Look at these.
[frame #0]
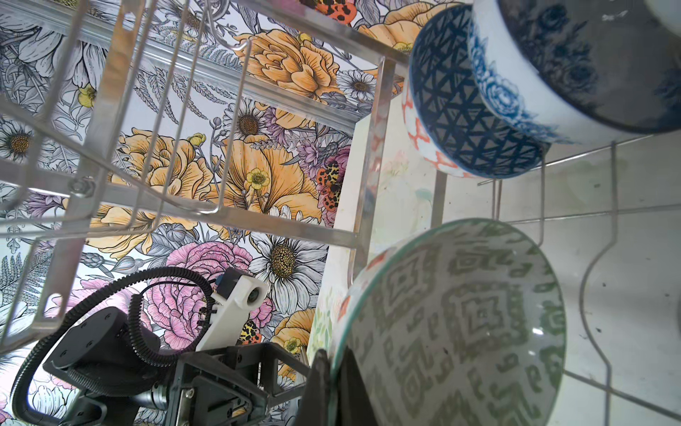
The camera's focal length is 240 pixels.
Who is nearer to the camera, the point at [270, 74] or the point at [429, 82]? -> The point at [429, 82]
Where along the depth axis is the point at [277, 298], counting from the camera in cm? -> 79.3 centimeters
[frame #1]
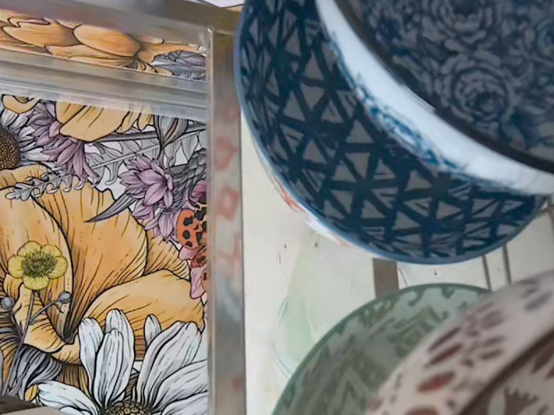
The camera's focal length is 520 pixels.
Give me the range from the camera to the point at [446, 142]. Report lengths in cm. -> 10.9 centimeters
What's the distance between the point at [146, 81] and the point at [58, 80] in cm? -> 10.7 centimeters
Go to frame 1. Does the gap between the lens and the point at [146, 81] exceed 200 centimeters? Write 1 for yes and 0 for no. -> 0
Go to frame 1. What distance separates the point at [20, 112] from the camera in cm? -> 71.4 centimeters
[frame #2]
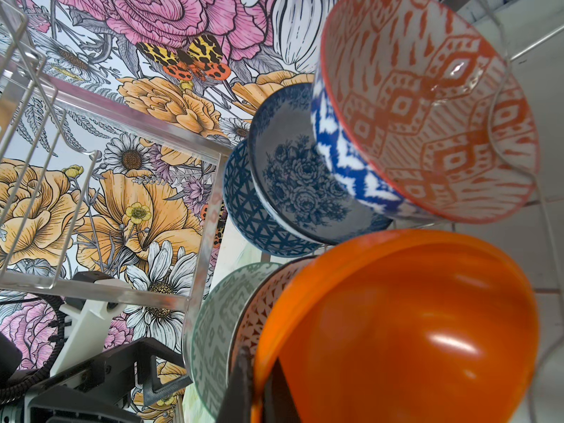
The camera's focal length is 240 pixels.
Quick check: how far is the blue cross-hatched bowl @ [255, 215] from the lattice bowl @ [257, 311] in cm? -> 8.4 centimeters
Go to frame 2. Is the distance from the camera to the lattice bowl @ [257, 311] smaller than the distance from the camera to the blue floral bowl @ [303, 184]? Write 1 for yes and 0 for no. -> 1
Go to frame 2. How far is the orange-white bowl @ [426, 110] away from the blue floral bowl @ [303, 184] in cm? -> 9.6 centimeters
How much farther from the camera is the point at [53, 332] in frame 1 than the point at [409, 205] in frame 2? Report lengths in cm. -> 61.6 centimeters
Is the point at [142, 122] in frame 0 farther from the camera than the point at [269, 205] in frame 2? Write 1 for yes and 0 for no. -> 1
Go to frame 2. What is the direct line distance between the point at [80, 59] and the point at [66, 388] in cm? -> 53.9 centimeters
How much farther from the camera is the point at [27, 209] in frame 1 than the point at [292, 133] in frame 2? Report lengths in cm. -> 50.3 centimeters
